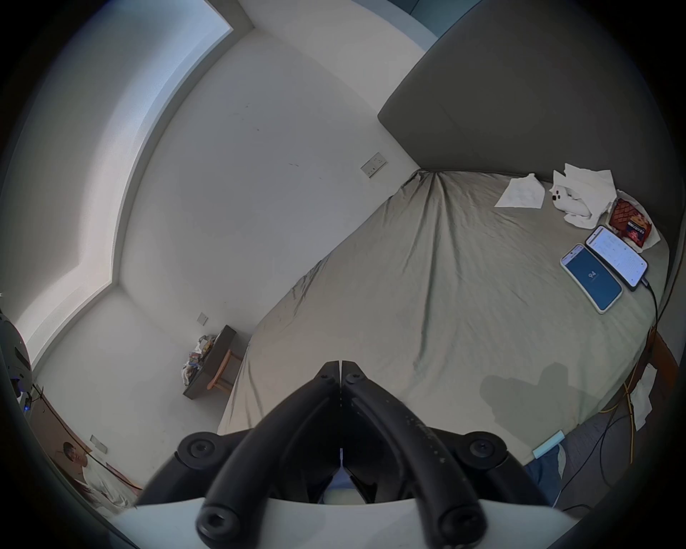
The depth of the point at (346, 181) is 1319mm.
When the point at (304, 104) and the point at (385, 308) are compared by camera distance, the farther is the point at (304, 104).
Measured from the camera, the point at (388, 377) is 435mm away.
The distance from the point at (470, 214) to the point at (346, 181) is 958mm.
